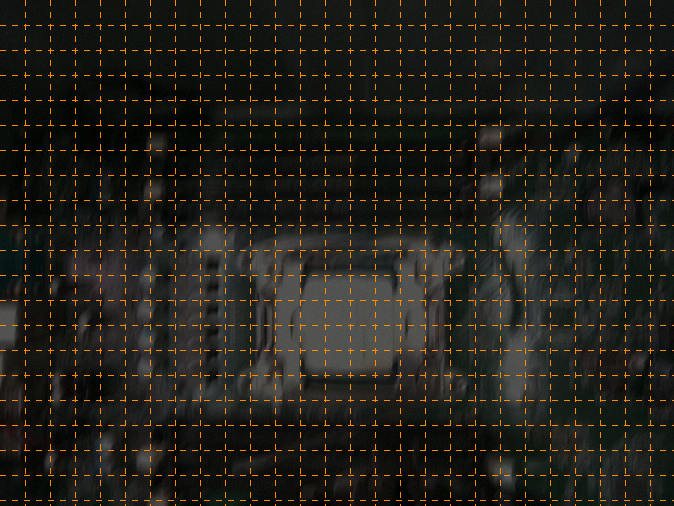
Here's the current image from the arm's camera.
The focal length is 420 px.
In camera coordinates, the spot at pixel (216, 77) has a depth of 15.5 centimetres.
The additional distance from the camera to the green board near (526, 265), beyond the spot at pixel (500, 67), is 4.3 centimetres.
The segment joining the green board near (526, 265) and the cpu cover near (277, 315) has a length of 11.3 centimetres.
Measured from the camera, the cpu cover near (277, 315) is 18.1 centimetres away.
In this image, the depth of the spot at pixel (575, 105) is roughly 17.7 centimetres.
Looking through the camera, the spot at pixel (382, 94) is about 16.4 centimetres away.
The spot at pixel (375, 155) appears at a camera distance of 18.5 centimetres.
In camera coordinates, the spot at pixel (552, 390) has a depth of 18.7 centimetres.
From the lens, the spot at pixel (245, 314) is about 18.7 centimetres away.
